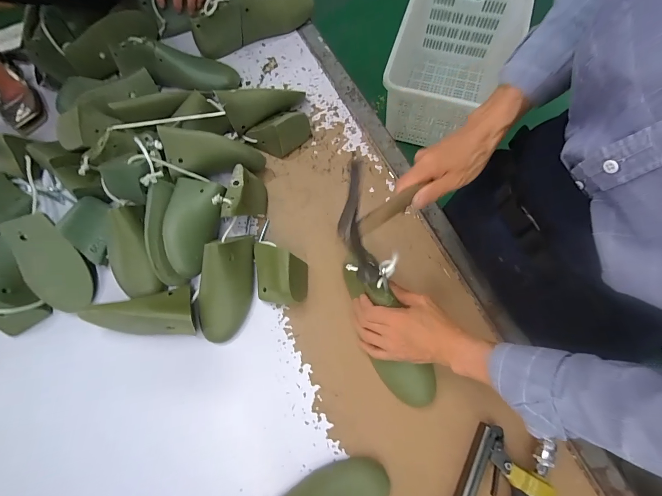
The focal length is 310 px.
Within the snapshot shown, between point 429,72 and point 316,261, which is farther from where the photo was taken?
point 429,72

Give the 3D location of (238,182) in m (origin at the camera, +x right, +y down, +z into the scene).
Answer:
(-0.151, -0.107, 0.500)

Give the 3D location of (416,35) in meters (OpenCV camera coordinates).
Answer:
(0.407, -1.015, 1.466)

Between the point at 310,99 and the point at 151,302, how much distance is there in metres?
0.476

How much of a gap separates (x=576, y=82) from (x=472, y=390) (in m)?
0.393

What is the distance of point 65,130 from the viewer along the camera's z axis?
54.2 centimetres

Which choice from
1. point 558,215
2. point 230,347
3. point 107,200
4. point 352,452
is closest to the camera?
point 558,215

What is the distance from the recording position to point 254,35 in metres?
0.667

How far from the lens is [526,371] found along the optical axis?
0.305 metres

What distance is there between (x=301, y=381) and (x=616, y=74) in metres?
0.476

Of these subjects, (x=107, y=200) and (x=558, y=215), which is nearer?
(x=558, y=215)

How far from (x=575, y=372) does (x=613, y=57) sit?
254 mm

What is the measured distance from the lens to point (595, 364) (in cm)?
27.6

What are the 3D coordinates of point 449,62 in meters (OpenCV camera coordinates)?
(0.592, -0.925, 1.529)

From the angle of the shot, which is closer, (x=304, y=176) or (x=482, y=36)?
(x=304, y=176)

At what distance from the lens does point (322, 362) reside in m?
0.475

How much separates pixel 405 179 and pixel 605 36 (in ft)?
0.652

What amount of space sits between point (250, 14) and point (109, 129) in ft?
1.209

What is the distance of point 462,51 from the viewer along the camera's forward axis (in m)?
1.503

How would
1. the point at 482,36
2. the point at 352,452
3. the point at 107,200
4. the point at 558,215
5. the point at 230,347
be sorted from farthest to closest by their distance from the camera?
1. the point at 482,36
2. the point at 107,200
3. the point at 230,347
4. the point at 352,452
5. the point at 558,215

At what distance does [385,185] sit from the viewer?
1.825 feet

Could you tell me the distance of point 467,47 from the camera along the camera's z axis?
1480 millimetres

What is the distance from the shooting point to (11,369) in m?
0.475
